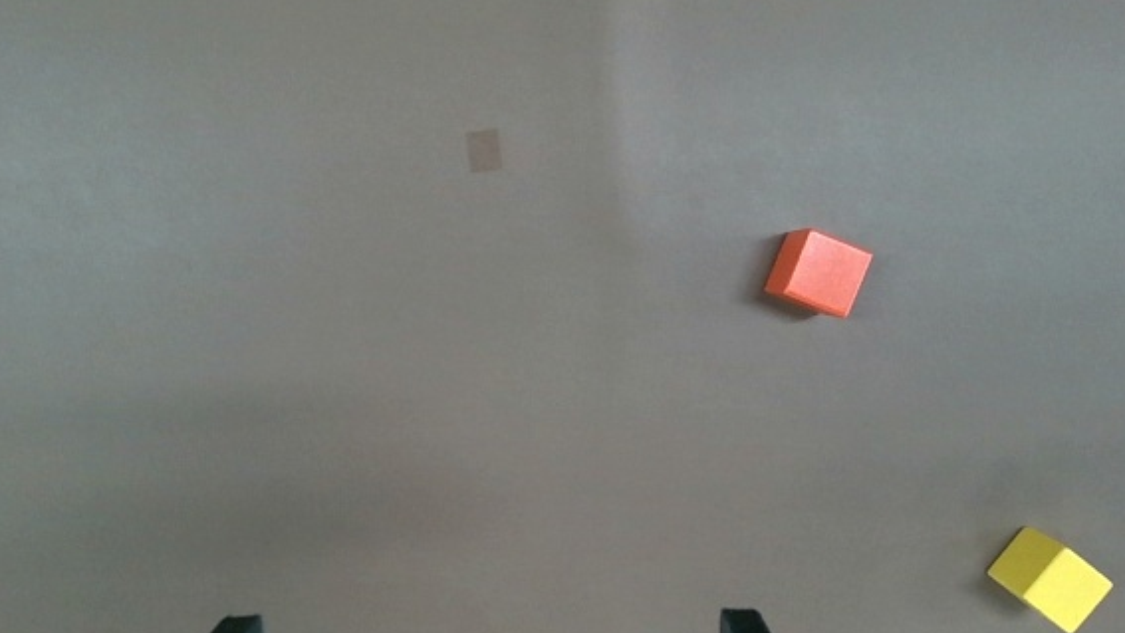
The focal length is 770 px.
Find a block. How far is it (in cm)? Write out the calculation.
Position in the image: (1040, 570)
Opposite edges: (1029, 604), (1072, 550)
Apparent size = √((1072 - 1029)² + (604 - 550)²) = 69 px
True size ≈ 5.1 cm
Depth = focal length · true size / apparent size = 770 · 5.1 / 69 = 56.9 cm
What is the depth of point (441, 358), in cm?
57.8
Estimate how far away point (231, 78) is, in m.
0.553
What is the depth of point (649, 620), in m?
0.603
